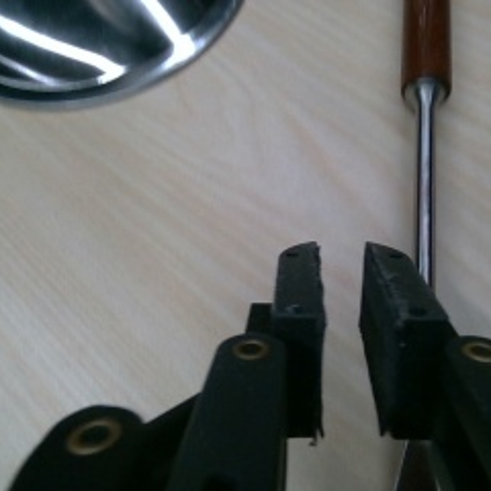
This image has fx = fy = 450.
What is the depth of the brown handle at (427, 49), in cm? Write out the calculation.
Actual size ≈ 1.6 cm
Opposite edges: (404, 49), (449, 49)
Size in the image = 449 - 404 = 45 px
Depth = focal length * actual size / size in the image = 450 * 1.6 / 45 = 16.0 cm
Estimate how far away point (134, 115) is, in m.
0.175
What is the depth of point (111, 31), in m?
0.185
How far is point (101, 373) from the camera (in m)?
0.141
